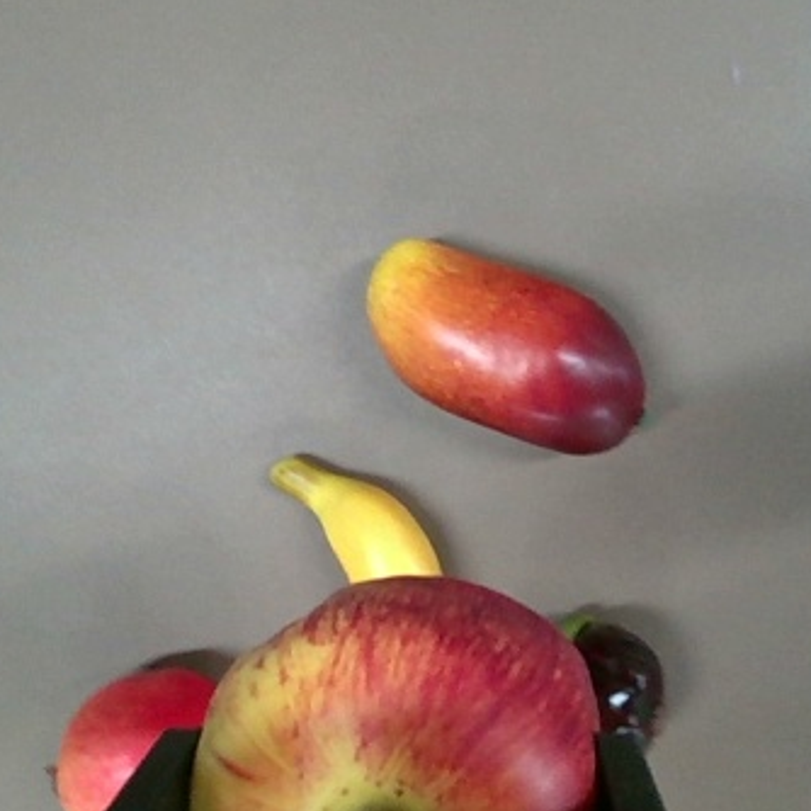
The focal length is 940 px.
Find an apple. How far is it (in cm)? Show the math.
Pixel: (392, 783)
Edges: (193, 797), (593, 797)
Span in the image = 593 − 193 = 400 px
Physical span ≈ 6.0 cm
Depth = focal length × physical span / span in the image = 940 × 6.0 / 400 = 14.1 cm
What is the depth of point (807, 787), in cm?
43.7
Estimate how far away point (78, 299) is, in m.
0.42
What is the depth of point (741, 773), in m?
0.44
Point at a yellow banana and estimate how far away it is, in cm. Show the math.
Pixel: (377, 540)
Edges: (328, 542), (389, 494)
Span in the image = √((389 − 328)² + (542 − 494)²) = 78 px
Physical span ≈ 3.3 cm
Depth = focal length × physical span / span in the image = 940 × 3.3 / 78 = 39.8 cm
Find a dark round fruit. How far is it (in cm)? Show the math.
Pixel: (625, 666)
Edges: (608, 624), (645, 739)
Span in the image = √((645 − 608)² + (739 − 624)²) = 121 px
Physical span ≈ 4.9 cm
Depth = focal length × physical span / span in the image = 940 × 4.9 / 121 = 38.1 cm
